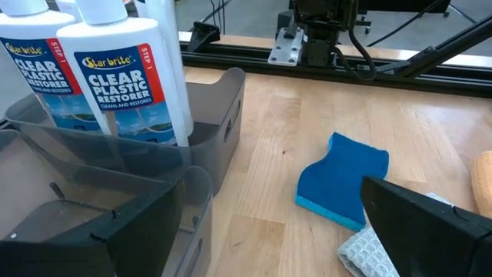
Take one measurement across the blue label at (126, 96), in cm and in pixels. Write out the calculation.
Physical size ≈ 4.9 cm
Edges: (98, 105), (160, 86)
Size in pixels = √((160 - 98)² + (105 - 86)²) = 65 px
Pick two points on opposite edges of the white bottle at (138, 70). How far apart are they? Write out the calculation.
Physical size ≈ 6.7 cm
Edges: (82, 90), (169, 60)
Size in pixels = √((169 - 82)² + (90 - 60)²) = 92 px
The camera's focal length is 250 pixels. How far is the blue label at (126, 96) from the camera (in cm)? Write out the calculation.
Depth = focal length · physical size / size in pixels = 250 · 4.9 / 65 = 18.8 cm
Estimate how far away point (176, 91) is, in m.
0.211
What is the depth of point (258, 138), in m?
0.315
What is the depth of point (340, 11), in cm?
36.9
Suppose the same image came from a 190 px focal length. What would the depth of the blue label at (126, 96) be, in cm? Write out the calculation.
Depth = focal length · physical size / size in pixels = 190 · 4.9 / 65 = 14.3 cm
